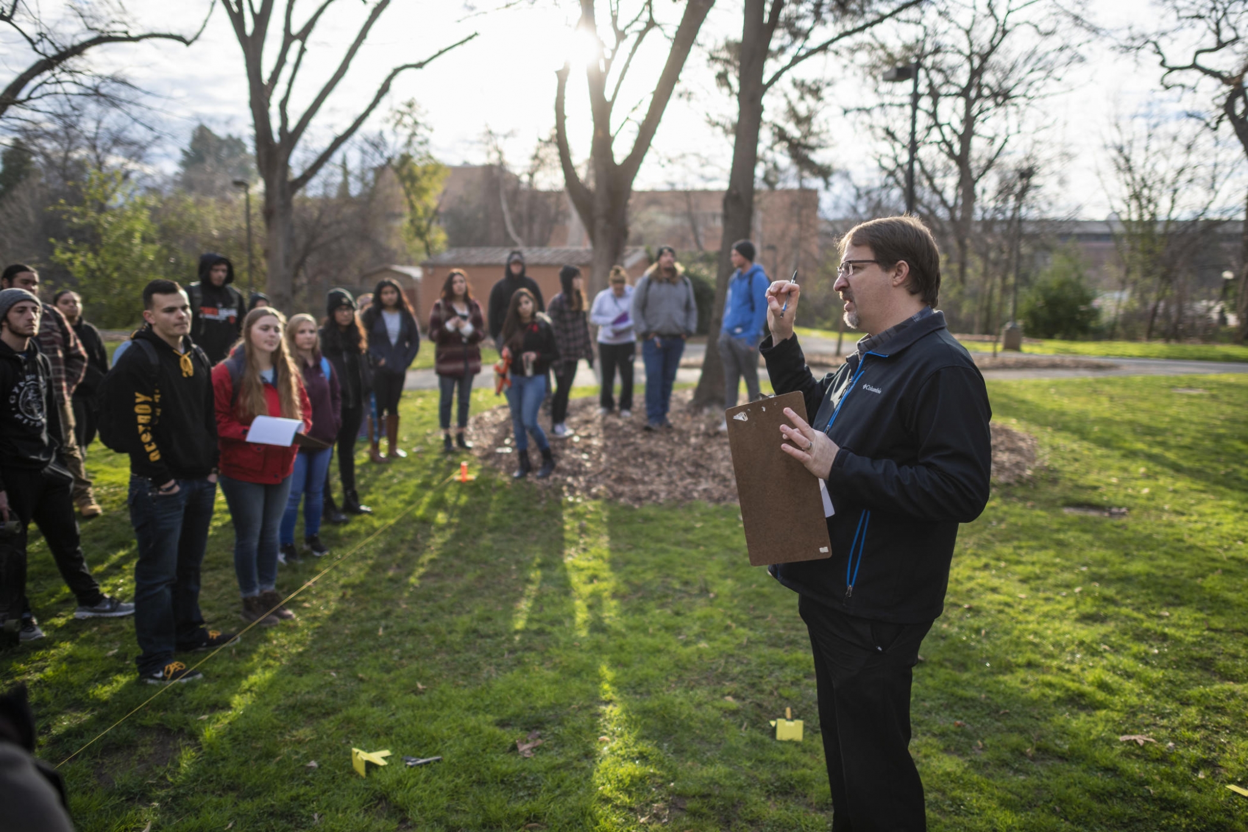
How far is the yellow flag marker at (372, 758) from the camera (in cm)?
331.2
